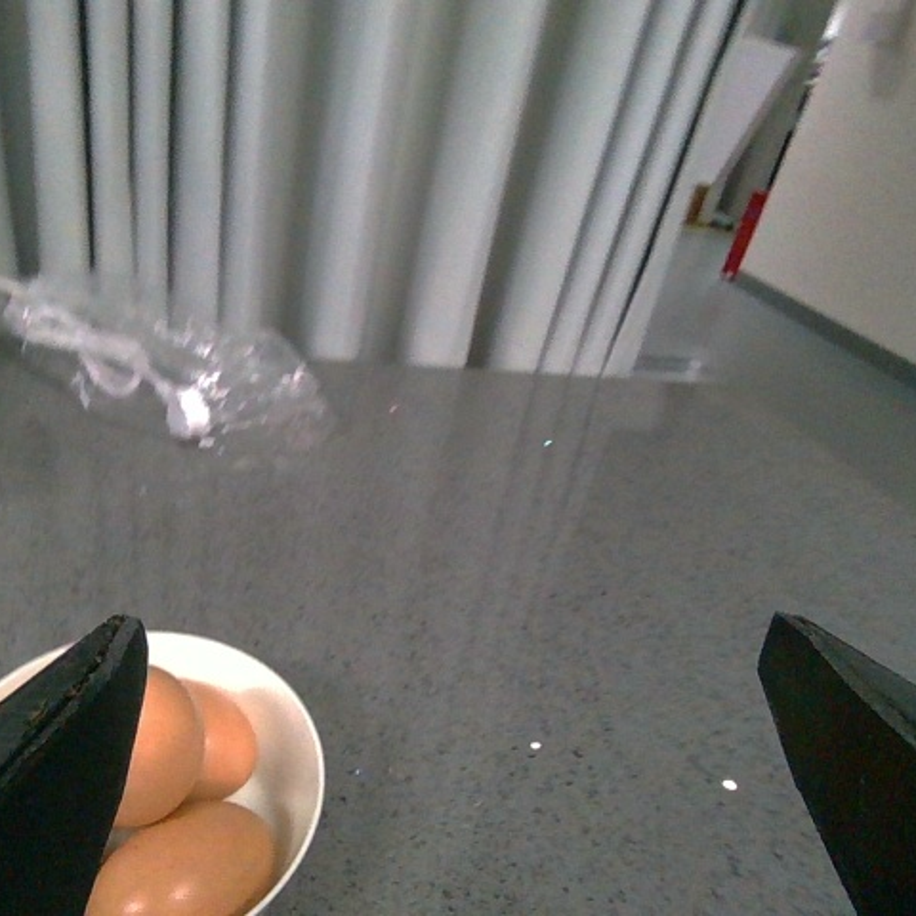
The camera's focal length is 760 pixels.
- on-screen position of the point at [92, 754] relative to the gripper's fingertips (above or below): below
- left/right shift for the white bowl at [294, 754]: left: 1.4 inches
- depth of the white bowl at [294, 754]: 10.2 inches
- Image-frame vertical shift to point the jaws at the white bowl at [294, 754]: down
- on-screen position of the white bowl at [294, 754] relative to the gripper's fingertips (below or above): below
